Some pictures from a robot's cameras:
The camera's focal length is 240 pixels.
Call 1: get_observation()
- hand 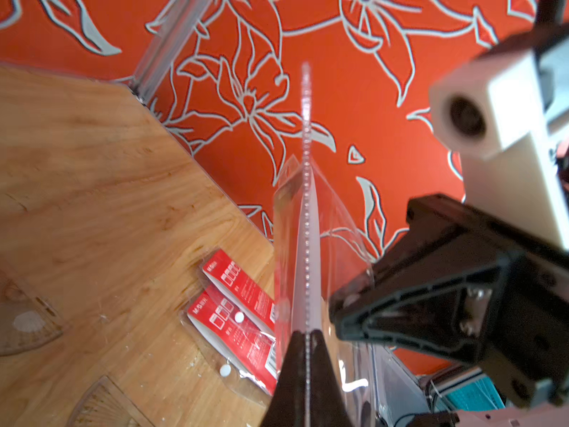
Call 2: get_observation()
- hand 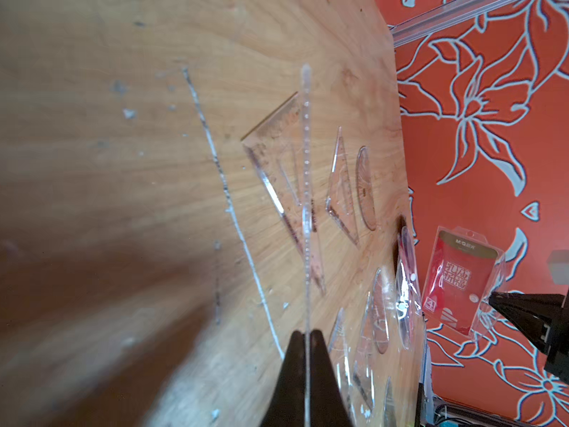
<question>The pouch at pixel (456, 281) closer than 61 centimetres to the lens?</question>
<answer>yes</answer>
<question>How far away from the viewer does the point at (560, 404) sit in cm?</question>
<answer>55.3 centimetres</answer>
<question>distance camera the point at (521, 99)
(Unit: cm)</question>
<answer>46.6 centimetres</answer>
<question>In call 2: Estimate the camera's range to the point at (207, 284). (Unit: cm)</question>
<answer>9.8 centimetres</answer>
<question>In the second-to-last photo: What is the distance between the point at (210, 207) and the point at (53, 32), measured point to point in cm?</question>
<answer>33.1 centimetres</answer>
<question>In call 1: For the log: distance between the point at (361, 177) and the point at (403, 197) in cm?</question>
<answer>10.4 centimetres</answer>
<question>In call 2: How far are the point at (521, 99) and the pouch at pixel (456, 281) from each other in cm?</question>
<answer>41.8 centimetres</answer>
